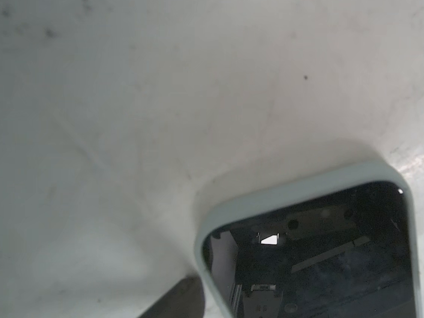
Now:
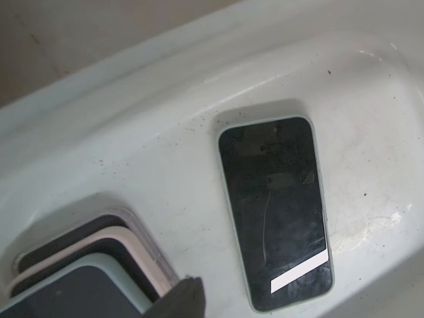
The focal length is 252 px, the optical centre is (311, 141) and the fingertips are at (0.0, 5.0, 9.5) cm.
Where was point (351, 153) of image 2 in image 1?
[408, 116]
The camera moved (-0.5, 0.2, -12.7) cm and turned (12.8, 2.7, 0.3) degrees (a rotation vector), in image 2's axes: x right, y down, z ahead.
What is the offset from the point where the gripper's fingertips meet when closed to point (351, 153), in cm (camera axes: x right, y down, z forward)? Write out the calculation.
In image 1: (408, 116)
Lens distortion: small
With the camera's turn undone = (408, 116) rotated by (-12.8, -2.7, -0.3) degrees = (395, 172)
Disparity in x = 395 - 351 = 44 px
Pixels from centre = 395 - 311 = 84 px
Depth = (focal length * move right - pixels from centre * move ahead) / disparity = (252 * (-0.5) - 84 * (-12.7)) / 44 = (-126 - (-1066.8)) / 44 = 940.8 / 44 = 21.4 cm
Right of the camera: about 3.5 cm
Down from the camera: about 0.9 cm
From the fingertips = (right, down, depth) - fingertips = (3.5, 0.9, 21.4) - (0.0, 5.0, 9.5) = (3.5, -4.1, 11.9) cm
Would the fingertips close on that exact spot? no
